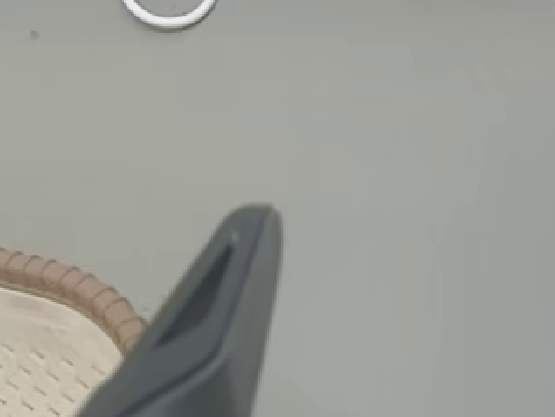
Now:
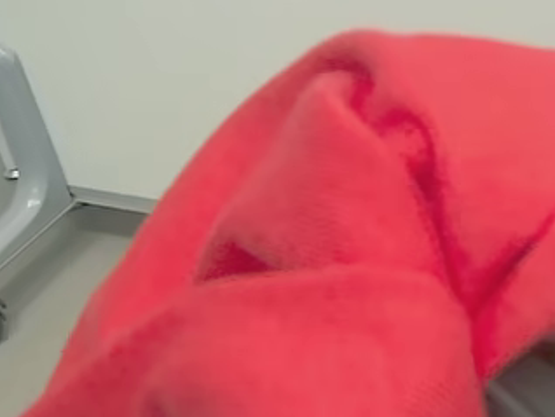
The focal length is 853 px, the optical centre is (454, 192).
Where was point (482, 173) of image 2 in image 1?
out of view
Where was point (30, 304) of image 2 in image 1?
out of view
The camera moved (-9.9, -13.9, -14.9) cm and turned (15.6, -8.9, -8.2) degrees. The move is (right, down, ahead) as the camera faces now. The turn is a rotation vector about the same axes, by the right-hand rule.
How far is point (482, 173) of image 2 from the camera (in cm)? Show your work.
Match in image 1: out of view, so can't triangulate
Estimated depth ≈ 7.3 cm
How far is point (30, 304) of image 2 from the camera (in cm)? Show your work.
Match in image 1: out of view, so can't triangulate
Estimated depth ≈ 86.2 cm
